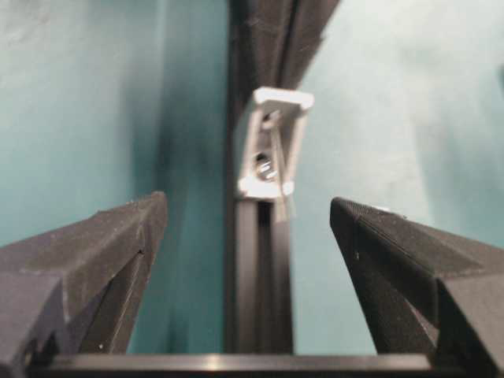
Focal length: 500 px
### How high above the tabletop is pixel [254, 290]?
3.4 centimetres

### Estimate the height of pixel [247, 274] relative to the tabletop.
3.4 centimetres

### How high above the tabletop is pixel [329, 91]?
0.0 centimetres

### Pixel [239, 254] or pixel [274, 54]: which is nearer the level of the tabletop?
pixel [239, 254]

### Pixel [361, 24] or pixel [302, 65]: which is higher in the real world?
pixel [302, 65]

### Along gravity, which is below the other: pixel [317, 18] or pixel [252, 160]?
pixel [252, 160]

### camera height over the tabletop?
19.1 centimetres

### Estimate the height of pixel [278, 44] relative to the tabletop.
6.9 centimetres

